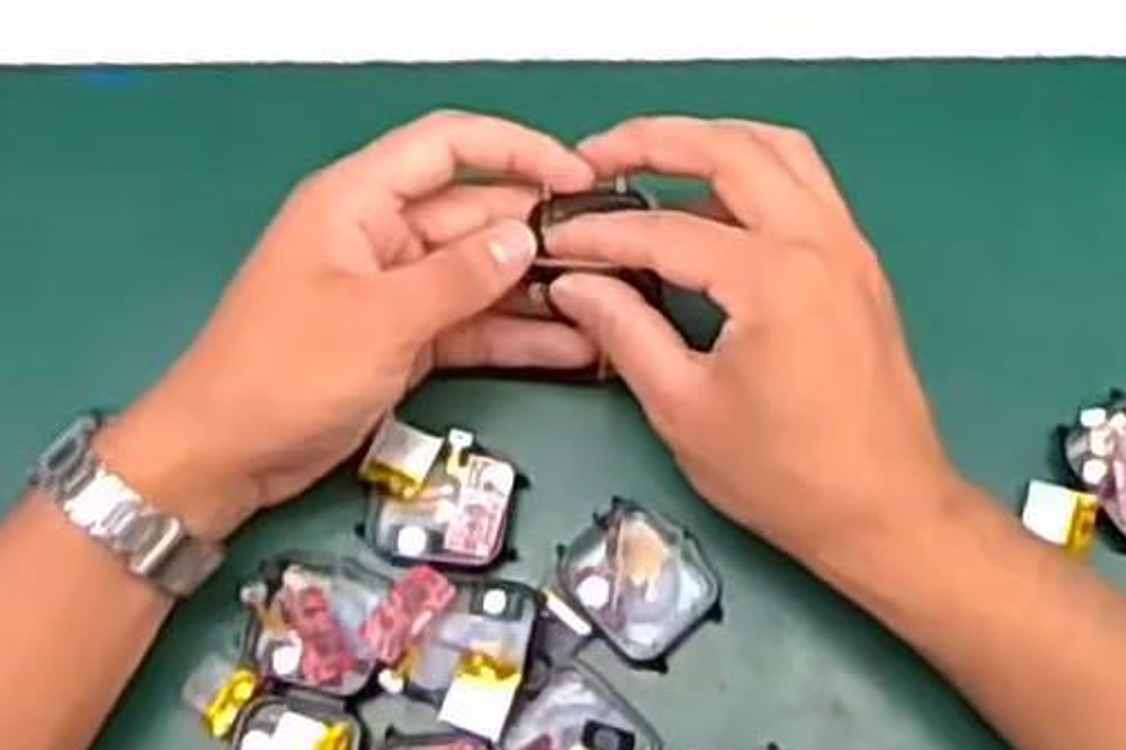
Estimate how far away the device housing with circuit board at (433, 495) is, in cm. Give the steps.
Opposite edges: (362, 479), (526, 479)
Physical size ≈ 5.1 cm
Apparent size = 526 - 362 = 164 px
Focal length ≈ 1520 px
Distance = focal length × physical size / apparent size = 1520 × 5.1 / 164 = 47.3 cm
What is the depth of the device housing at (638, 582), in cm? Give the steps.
Opposite edges: (585, 528), (690, 636)
Physical size ≈ 4.6 cm
Apparent size = √((690 - 585)² + (636 - 528)²) = 151 px
Distance = focal length × physical size / apparent size = 1520 × 4.6 / 151 = 46.3 cm
